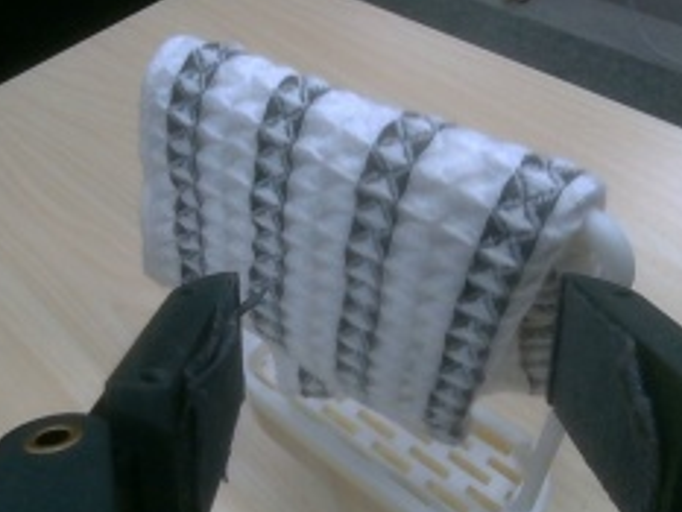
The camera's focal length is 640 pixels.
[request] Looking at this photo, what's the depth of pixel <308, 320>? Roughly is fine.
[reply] It's 22 centimetres away.
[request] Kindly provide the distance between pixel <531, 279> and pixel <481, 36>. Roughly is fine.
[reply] Approximately 161 centimetres.
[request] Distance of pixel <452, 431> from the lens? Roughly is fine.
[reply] About 22 centimetres.
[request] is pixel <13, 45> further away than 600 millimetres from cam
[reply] yes
